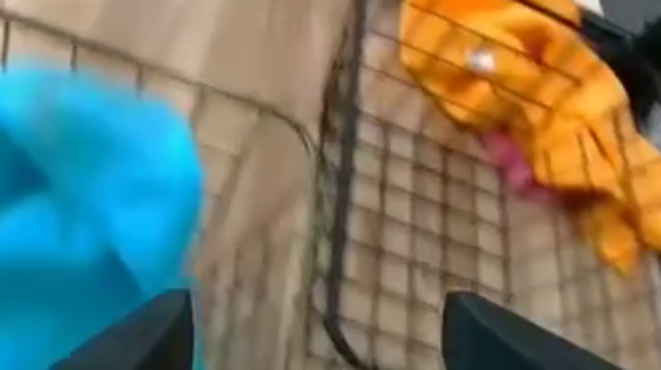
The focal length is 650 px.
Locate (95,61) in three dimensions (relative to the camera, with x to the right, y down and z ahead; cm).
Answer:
(-15.5, -8.2, 41.7)

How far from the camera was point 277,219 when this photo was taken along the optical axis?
0.416 meters

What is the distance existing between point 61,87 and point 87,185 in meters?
0.045

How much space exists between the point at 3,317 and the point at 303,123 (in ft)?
0.912

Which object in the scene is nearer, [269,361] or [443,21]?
[269,361]

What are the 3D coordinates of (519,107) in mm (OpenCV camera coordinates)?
(149, -62, 537)

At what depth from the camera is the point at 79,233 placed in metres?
0.231

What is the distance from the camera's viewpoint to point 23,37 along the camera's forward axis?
0.403m

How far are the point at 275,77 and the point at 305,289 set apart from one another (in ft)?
0.552

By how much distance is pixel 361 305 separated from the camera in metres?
0.409

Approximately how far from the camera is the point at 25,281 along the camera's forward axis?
0.230 metres

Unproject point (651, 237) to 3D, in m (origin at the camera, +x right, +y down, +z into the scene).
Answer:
(0.248, 0.041, 0.528)

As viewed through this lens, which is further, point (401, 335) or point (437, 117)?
point (437, 117)

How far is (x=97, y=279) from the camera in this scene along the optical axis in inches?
9.16

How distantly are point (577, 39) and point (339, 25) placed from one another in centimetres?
19.8

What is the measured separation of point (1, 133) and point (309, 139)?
0.253 metres

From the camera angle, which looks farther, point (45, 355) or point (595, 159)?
point (595, 159)

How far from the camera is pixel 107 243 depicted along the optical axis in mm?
230

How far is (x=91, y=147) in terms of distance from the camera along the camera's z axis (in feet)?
0.782

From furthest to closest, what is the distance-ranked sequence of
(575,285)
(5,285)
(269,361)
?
1. (575,285)
2. (269,361)
3. (5,285)

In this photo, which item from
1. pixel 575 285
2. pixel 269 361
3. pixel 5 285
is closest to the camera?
pixel 5 285

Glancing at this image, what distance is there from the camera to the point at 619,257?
535 millimetres

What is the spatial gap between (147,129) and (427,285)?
0.250m
